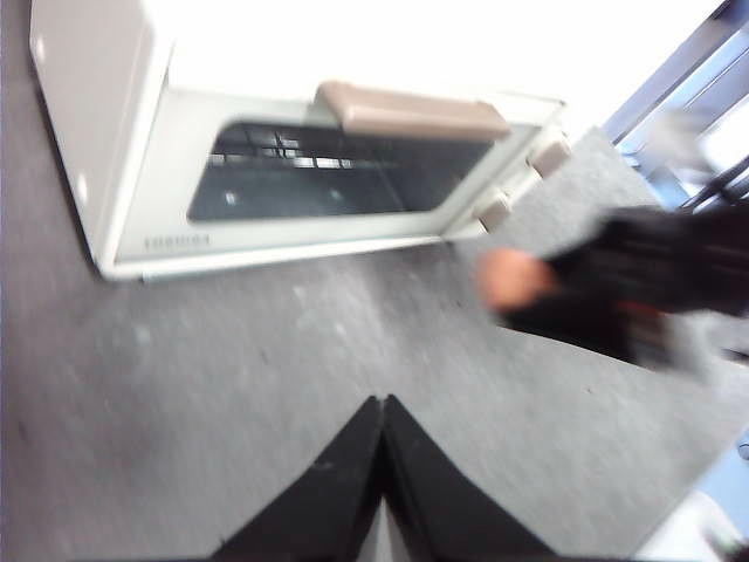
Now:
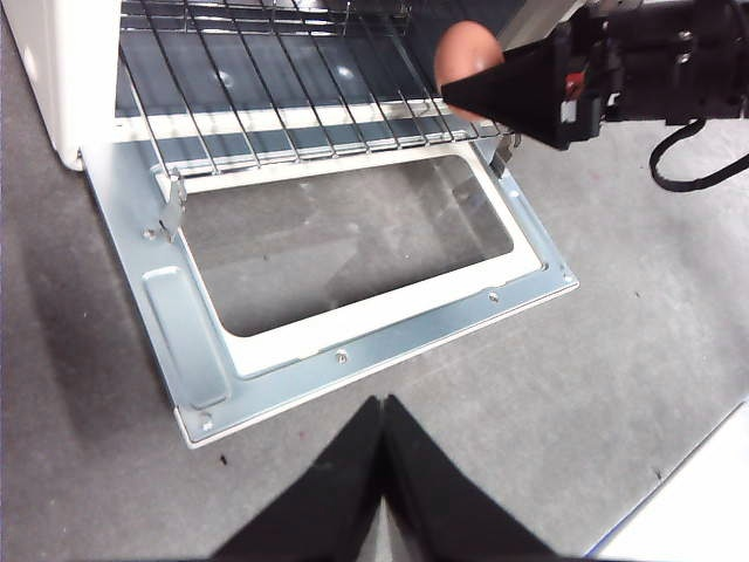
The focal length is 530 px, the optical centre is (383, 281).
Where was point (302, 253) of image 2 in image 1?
[294, 350]
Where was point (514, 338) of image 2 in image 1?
[481, 431]
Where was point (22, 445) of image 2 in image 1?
[44, 525]
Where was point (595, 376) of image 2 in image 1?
[554, 467]
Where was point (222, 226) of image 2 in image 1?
[226, 326]
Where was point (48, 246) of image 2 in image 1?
[75, 342]
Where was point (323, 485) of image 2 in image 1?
on the gripper
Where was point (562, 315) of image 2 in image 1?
[523, 409]
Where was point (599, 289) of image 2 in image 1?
[555, 386]
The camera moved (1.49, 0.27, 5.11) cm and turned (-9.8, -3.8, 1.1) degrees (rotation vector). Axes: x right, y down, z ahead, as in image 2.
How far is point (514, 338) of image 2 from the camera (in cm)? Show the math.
In image 1: (481, 431)
Lens distortion: small
Corrected for the turn = (481, 431) rotated by (9.8, 3.8, -1.1) degrees = (516, 336)
Disparity in x = 516 - 514 = 2 px, too small to triangulate
Estimated depth ≈ 40.6 cm
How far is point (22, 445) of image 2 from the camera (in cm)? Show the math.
In image 1: (44, 525)
Lens distortion: small
Corrected for the turn = (44, 525) rotated by (9.8, 3.8, -1.1) degrees = (113, 421)
Disparity in x = 113 - 22 = 91 px
Pixels from centre = 113 - 383 = -270 px
Depth = (focal length · move right - pixels from centre · move ahead) / disparity = (530 · 1.49 - (-270) · 5.11) / 91 = (789.7 - (-1379.7)) / 91 = 2169.4 / 91 = 23.8 cm
